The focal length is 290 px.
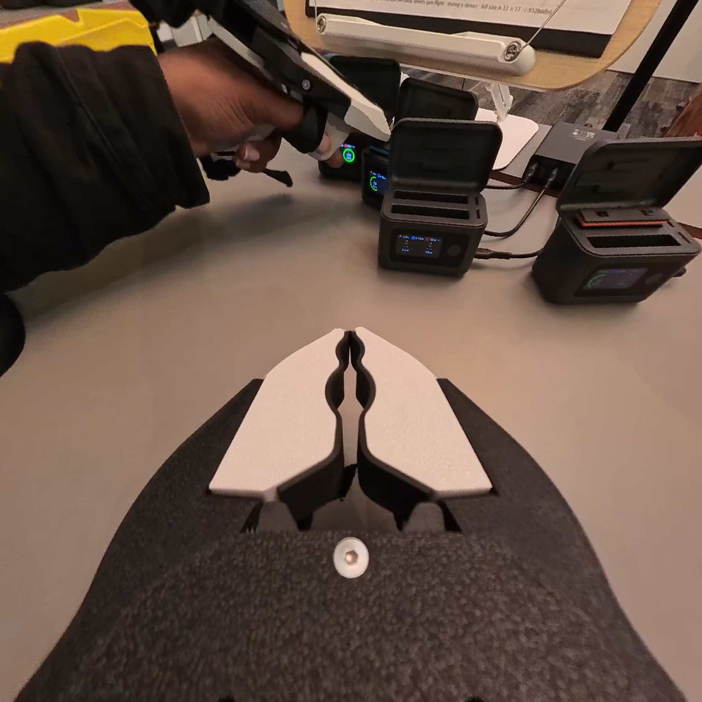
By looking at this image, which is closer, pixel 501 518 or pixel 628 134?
pixel 501 518

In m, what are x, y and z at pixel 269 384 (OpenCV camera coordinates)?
(-0.026, 0.011, 0.094)

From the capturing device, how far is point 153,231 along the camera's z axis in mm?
289

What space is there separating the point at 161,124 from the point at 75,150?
2.06 inches

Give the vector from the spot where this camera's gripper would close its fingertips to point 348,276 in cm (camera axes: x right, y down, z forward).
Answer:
(-0.2, -5.4, 10.5)

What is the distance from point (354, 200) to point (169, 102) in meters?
0.173

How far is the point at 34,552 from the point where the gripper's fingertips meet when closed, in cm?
19.0

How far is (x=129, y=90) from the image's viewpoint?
0.584 ft

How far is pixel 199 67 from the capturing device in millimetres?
193

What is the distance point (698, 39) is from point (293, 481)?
13.545ft

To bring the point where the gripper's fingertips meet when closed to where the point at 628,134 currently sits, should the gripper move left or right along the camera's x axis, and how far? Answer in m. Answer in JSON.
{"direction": "right", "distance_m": 1.761}

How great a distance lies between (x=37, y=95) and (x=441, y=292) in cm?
27.4

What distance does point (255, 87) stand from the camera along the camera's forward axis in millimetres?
203

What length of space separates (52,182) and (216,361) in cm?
14.2

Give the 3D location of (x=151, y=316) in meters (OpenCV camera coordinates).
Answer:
(-0.154, -0.027, 0.228)

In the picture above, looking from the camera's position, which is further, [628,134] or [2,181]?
[628,134]

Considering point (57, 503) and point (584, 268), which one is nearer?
point (57, 503)

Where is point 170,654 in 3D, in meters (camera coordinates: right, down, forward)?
(-0.024, 0.041, 0.040)

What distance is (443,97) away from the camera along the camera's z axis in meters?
0.243

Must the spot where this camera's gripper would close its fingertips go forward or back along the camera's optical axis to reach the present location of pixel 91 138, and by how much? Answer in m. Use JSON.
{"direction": "forward", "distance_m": 0.033}

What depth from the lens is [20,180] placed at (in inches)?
6.71

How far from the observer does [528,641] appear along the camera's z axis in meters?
0.041

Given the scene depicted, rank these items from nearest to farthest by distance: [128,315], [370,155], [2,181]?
1. [2,181]
2. [128,315]
3. [370,155]

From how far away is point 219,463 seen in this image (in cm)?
6.9

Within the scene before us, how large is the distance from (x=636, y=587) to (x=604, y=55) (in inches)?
13.48

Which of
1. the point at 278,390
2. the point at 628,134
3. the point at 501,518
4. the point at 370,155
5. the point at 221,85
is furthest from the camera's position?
the point at 628,134

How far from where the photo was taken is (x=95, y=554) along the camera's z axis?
0.474ft
